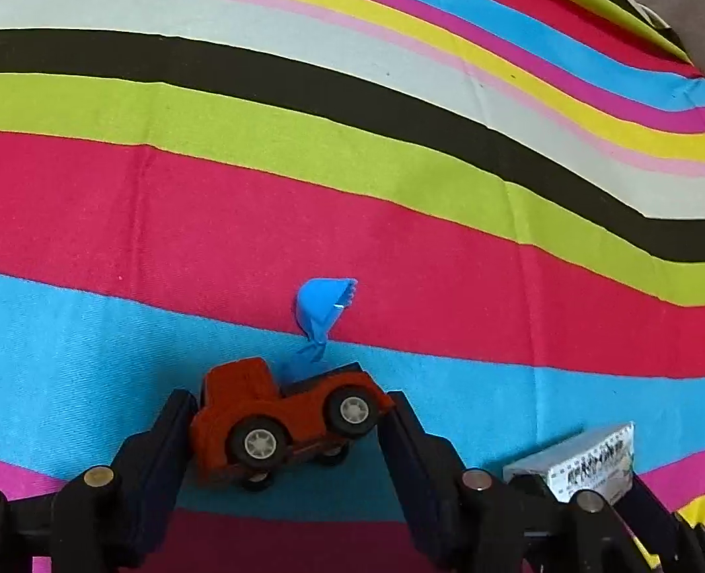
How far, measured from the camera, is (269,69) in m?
0.187

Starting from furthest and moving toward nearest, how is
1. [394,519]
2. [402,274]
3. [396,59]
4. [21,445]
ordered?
[396,59]
[402,274]
[394,519]
[21,445]

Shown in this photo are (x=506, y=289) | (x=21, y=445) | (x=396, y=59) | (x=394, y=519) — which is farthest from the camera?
(x=396, y=59)

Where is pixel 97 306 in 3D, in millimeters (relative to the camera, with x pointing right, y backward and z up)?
(-83, -115, -6)

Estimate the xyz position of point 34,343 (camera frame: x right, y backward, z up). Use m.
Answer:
(-0.101, -0.102, -0.019)

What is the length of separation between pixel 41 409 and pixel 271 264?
0.095 meters

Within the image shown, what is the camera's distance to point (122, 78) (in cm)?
15.2

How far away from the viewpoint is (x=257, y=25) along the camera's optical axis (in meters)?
0.200

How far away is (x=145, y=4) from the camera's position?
17.9 centimetres

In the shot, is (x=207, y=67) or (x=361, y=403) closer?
(x=361, y=403)

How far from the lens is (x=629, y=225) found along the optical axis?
281 mm

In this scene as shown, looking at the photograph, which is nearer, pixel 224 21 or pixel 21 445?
pixel 21 445

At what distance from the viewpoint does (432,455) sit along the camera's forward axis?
3.47 inches

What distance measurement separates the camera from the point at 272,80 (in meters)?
0.184

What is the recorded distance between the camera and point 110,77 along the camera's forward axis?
0.150 m

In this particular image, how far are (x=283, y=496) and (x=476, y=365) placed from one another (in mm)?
94

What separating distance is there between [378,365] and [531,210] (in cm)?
14.2

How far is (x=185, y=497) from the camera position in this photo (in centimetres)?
10.5

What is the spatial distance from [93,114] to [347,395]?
0.155 metres

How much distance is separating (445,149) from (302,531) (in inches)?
7.54

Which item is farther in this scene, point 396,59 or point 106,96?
point 396,59

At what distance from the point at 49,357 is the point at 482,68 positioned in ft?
1.082

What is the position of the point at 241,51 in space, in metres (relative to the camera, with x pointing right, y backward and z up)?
(-0.054, -0.186, 0.125)
